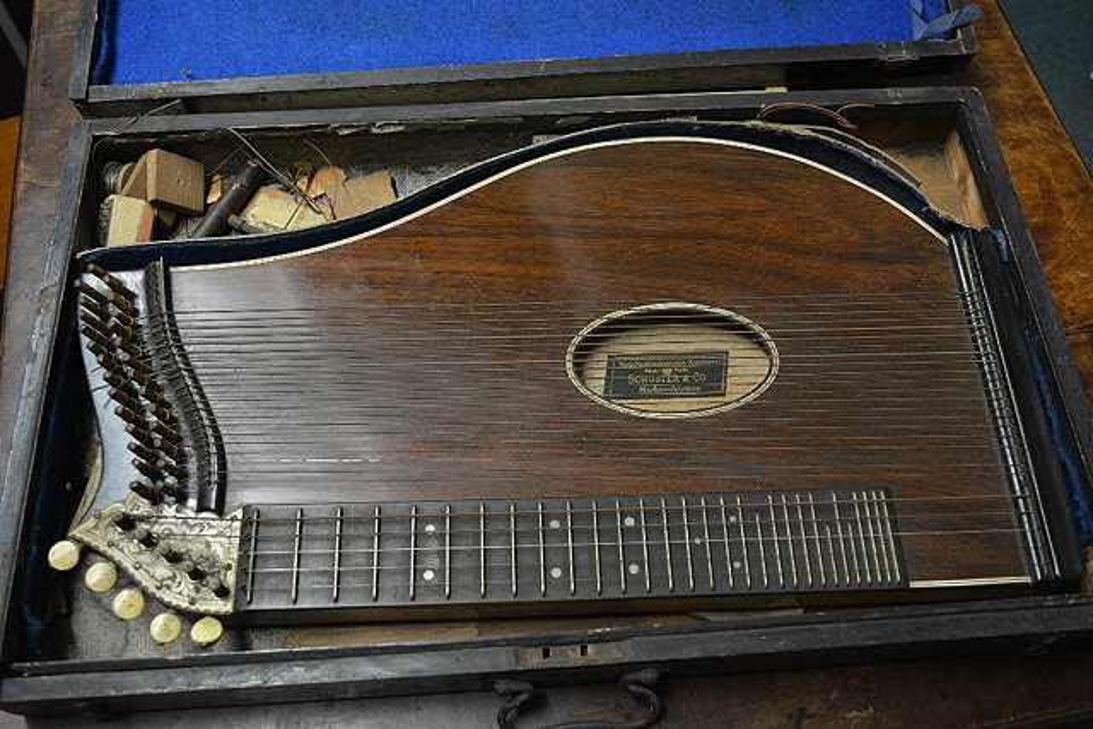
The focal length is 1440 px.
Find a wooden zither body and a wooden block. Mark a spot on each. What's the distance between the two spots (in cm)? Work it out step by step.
Wooden zither body: at (571, 398), depth ≈ 77.3 cm
Wooden block: at (280, 210), depth ≈ 89.0 cm
Gap across the image ≈ 21.0 cm
Depth gap = 89.0 - 77.3 = 11.7 cm
Total distance = sqrt(gap across the image^2 + depth gap^2) = sqrt(21.0^2 + 11.7^2) = 24.0 cm
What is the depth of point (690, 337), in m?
0.821
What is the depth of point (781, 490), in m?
0.749
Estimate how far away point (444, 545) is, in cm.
73.2
